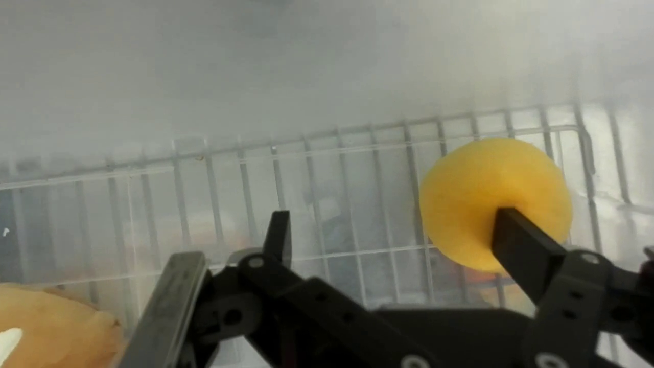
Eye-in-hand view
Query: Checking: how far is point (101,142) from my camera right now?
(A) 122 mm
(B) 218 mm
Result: (B)
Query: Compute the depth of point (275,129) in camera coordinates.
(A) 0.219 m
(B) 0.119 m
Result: (A)
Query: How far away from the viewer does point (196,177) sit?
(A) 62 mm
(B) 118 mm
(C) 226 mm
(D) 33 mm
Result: (C)
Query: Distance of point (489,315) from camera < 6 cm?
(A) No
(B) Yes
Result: (A)
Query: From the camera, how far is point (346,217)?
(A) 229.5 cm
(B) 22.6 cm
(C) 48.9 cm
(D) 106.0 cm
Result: (B)
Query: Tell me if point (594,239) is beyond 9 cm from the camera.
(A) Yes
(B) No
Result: (A)
